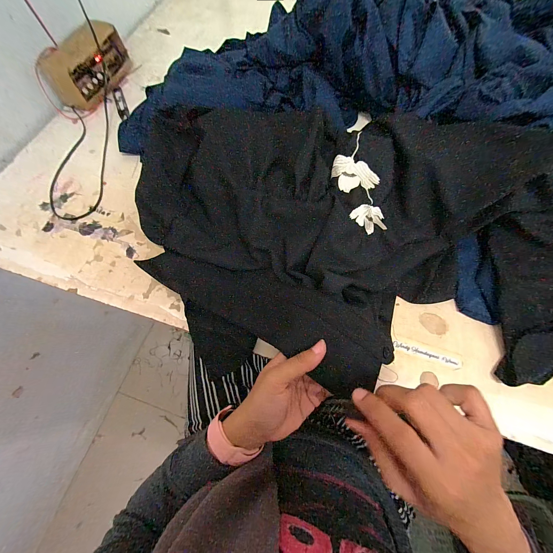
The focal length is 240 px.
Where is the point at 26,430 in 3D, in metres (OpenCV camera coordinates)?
(-0.730, 0.450, 0.701)

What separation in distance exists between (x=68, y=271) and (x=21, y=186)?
0.716 ft

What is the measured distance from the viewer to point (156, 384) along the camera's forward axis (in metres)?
1.005

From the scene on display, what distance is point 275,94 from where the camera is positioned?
0.480 m

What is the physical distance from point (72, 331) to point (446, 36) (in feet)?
3.808

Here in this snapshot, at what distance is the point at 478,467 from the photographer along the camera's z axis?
161mm

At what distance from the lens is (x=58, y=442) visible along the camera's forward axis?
0.813 meters

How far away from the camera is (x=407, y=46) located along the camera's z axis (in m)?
0.411

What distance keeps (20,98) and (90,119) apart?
11.6 cm

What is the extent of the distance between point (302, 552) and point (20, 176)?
0.714 meters

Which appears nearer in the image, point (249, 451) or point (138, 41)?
point (249, 451)

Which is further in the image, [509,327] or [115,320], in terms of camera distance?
[115,320]

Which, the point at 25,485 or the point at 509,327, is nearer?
the point at 509,327

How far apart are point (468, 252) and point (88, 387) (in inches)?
46.40

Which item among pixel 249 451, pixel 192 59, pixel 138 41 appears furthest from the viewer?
pixel 138 41

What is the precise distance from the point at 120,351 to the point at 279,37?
113.0 cm

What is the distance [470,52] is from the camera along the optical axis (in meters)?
0.420

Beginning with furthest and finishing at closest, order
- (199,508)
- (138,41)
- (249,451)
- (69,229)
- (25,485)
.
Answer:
(25,485) → (138,41) → (69,229) → (249,451) → (199,508)

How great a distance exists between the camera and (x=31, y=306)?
2.000ft

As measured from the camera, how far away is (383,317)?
0.320 m

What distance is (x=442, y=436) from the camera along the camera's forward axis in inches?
6.52

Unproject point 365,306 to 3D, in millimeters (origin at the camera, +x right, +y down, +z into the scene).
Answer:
(120, 40, 322)

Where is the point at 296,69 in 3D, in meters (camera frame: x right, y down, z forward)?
(0.042, -0.423, 0.491)
